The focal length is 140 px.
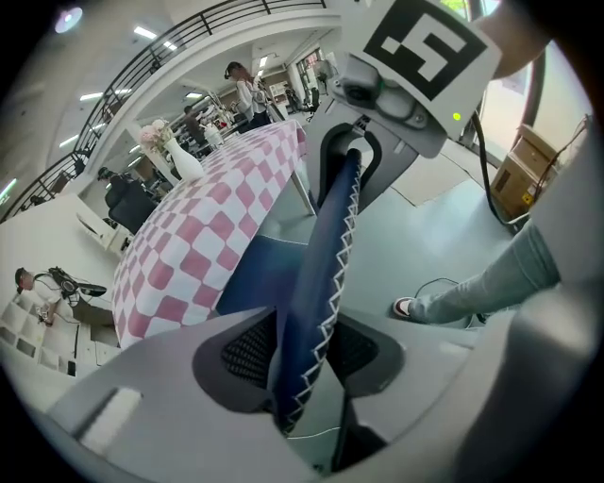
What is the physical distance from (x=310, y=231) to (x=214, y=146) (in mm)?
931

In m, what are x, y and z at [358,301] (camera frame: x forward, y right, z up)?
(0.762, 0.372, -0.367)

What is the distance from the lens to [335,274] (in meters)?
0.089

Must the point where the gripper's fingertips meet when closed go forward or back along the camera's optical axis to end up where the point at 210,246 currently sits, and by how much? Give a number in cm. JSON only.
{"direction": "forward", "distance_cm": 26.4}

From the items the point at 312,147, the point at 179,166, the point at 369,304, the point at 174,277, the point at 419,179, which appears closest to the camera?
the point at 312,147

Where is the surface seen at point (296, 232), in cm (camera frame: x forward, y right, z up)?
(118.4, 1.0, 6.3)

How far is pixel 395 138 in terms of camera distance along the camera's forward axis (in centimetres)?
8.1

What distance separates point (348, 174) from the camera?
0.128 meters

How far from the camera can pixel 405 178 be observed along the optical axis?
3.792 feet

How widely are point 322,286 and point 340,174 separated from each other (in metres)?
0.108

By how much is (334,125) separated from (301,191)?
3.175 feet

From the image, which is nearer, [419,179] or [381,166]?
[381,166]

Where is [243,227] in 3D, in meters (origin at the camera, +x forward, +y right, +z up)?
(0.477, -0.184, 0.043)

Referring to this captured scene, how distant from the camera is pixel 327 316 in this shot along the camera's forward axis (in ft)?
0.251

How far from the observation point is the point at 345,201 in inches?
4.63

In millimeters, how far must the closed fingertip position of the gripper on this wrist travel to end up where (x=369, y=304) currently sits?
821

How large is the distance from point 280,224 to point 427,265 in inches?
46.84

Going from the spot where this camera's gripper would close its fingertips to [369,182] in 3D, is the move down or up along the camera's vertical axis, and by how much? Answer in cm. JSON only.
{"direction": "up", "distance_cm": 10.6}

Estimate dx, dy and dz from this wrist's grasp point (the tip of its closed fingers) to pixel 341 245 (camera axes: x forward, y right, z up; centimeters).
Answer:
(-1.1, 2.5, 4.9)

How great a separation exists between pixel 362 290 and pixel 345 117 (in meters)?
0.888

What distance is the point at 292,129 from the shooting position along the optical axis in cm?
61.9

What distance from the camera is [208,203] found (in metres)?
0.352

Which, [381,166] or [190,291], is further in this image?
[190,291]

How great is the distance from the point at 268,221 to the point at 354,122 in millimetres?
1314

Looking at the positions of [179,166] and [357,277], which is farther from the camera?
[357,277]

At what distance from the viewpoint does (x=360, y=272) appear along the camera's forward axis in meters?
0.852

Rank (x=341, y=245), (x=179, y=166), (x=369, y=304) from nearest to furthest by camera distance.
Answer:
(x=341, y=245) → (x=179, y=166) → (x=369, y=304)
